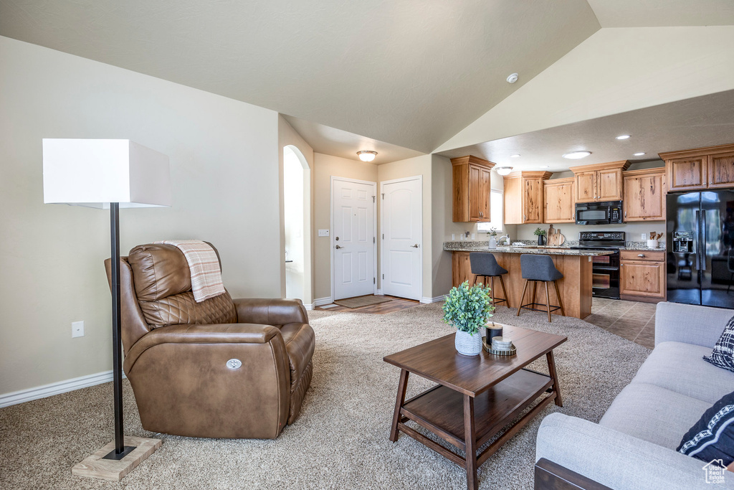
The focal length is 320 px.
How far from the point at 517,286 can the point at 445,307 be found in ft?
11.5

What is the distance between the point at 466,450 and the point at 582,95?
3849mm

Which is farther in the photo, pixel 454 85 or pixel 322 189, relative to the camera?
pixel 322 189

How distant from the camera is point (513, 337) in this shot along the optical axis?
2.07 metres

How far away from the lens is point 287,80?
300cm

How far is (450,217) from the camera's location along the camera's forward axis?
5504 millimetres

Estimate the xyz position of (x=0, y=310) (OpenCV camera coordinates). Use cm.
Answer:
(-238, 42, 211)

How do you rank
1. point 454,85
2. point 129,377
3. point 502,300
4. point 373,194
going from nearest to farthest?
point 129,377, point 454,85, point 502,300, point 373,194

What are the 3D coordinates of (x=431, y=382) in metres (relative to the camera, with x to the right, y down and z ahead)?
(0.49, 1.04, 2.47)

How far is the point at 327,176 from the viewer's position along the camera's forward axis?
5.10m

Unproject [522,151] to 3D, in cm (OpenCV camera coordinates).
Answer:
(237, -142, 496)

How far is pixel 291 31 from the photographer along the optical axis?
2.54 m

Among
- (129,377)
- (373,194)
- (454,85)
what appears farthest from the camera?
(373,194)

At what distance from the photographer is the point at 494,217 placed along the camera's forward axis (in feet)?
22.9

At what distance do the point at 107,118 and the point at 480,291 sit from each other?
9.59 feet

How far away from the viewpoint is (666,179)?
4879 mm

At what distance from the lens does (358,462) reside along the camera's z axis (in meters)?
1.57

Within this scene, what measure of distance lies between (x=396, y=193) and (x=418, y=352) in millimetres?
4073

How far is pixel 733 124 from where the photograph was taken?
3.58m

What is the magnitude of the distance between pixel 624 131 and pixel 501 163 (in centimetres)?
212

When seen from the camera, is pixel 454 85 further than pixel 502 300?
No

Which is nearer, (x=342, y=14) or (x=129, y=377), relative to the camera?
(x=129, y=377)

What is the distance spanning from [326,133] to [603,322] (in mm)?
4156
